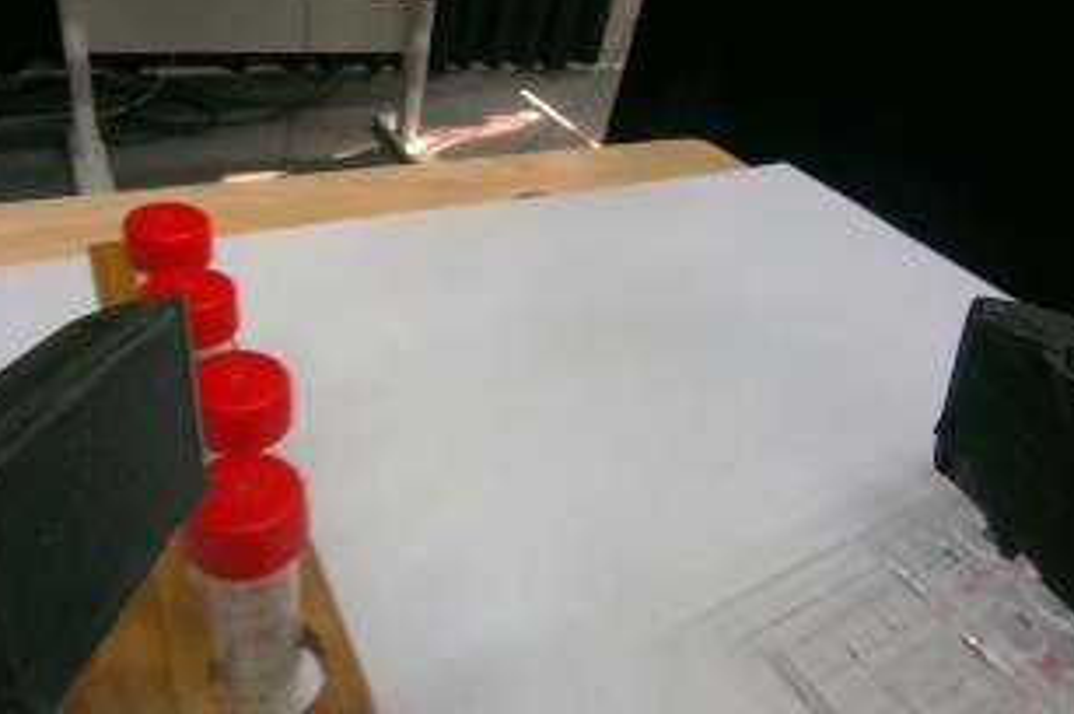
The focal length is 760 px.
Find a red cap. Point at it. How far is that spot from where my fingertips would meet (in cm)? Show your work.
Where the fingertips would meet: at (562, 344), depth ≈ 11.4 cm
Red cap: at (243, 376), depth ≈ 14.9 cm
Forward = object depth - fingertip depth = 14.9 - 11.4 = 3.5 cm
Right of the fingertips ≈ -6.0 cm
Down from the fingertips ≈ 0.9 cm
Total distance = √(forward² + right² + down²) = √(3.5² + (-6.0)² + 0.9²) = 7.0 cm
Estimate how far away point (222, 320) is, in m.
0.169
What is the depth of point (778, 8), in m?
1.392
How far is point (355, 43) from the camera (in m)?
1.801
